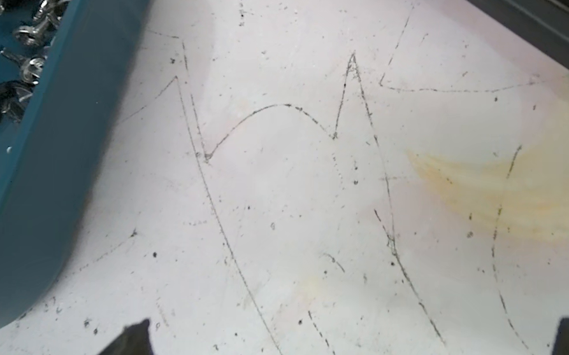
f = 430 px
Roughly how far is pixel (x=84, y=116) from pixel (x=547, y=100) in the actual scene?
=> Roughly 24.2 centimetres in a straight line.
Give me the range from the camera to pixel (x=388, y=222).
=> 21.6 centimetres from the camera.
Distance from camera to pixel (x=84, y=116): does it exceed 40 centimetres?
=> No
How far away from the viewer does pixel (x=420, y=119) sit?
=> I'd say 22.3 centimetres.
